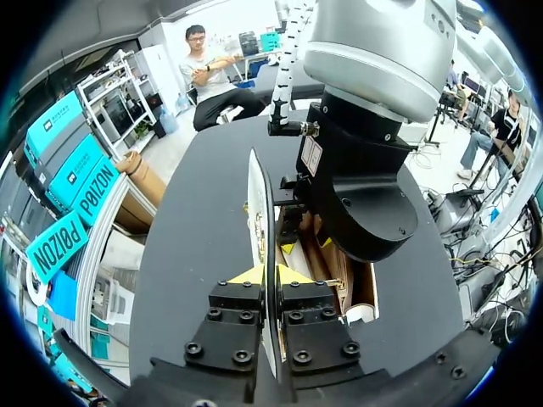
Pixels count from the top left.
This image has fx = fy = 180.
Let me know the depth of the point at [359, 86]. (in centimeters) 7.3 cm.
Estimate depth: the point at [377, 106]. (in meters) 0.080 m.
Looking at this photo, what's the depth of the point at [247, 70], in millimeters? 3526 mm.
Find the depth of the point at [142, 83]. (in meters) 2.616 m.
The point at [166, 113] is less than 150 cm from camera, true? No.
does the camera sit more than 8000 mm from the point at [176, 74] No.
